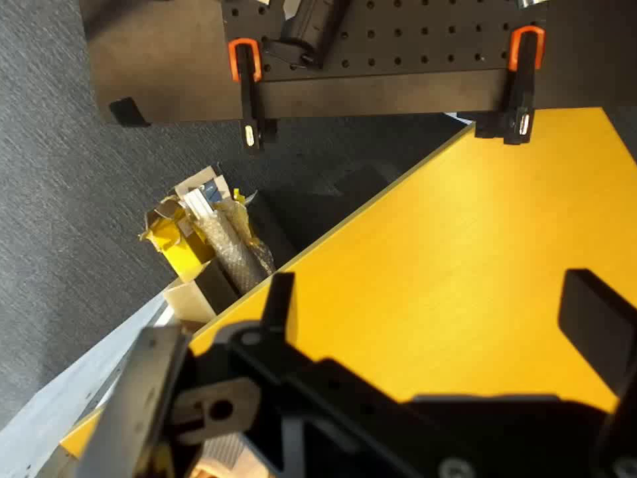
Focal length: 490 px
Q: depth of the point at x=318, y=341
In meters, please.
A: 0.71 metres
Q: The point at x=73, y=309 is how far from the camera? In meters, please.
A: 1.64 metres
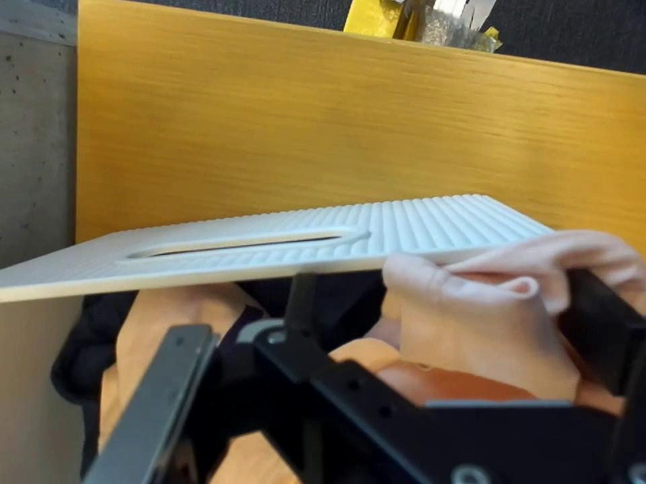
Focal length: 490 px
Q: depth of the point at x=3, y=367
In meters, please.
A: 0.28 metres
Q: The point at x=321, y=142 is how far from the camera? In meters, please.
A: 0.33 metres
